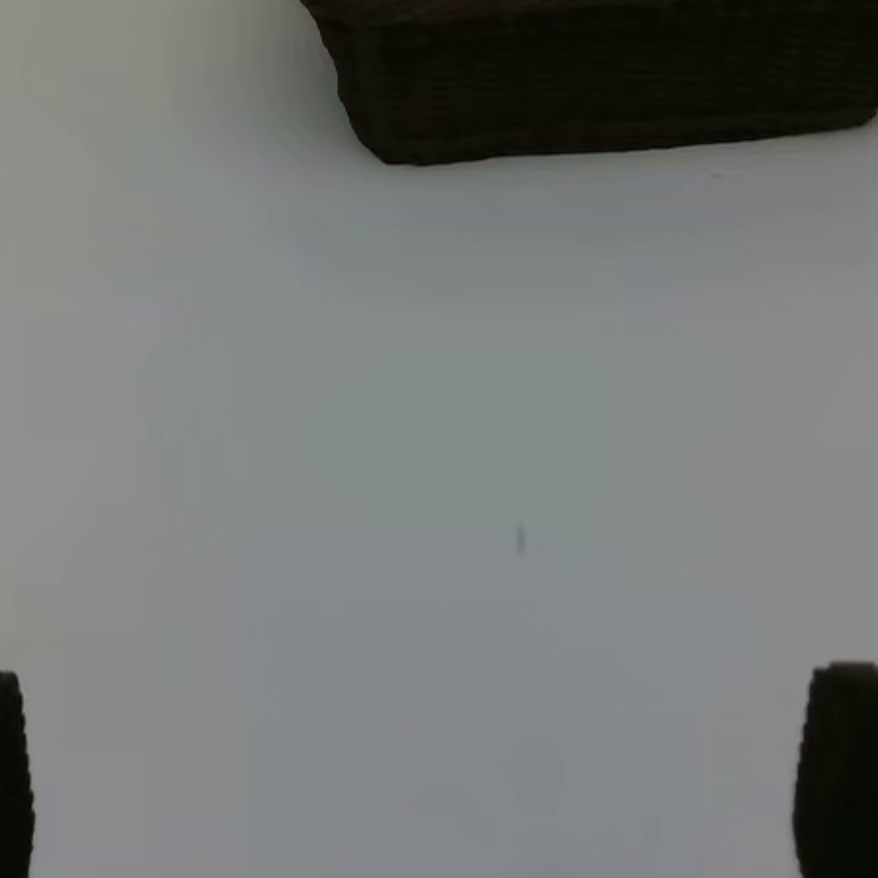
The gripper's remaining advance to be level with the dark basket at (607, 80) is 39 centimeters.
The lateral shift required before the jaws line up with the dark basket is 9 centimeters to the right.
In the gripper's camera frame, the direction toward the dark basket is up.
